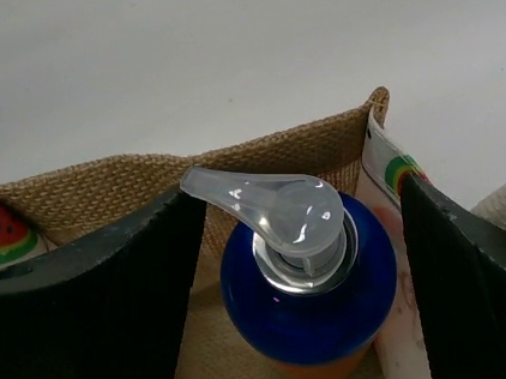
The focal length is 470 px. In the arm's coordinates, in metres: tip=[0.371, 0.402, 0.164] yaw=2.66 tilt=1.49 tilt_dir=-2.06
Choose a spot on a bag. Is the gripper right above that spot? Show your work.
Bag: pixel (278, 155)
Going straight down, the gripper lands at: (303, 305)
Error right in the picture ≈ -0.008 m
Error up in the picture ≈ 0.013 m
Picture right, in the arm's axes = (cos(yaw), sin(yaw)) = (cos(2.66), sin(2.66)) = (-0.886, 0.463)
Picture up, in the arm's axes = (-sin(yaw), cos(yaw)) = (-0.463, -0.886)
Move = error right * picture right + error up * picture up = -0.008 * (-0.886, 0.463) + 0.013 * (-0.463, -0.886) = (0.001, -0.015) m
Goal = tip + move = (0.371, 0.402) + (0.001, -0.015) = (0.372, 0.387) m
Distance to move = sqrt(0.001^2 + (-0.015)^2) = 0.015 m
Lined up (within 0.02 m)? 0.015 < 0.02, so yes
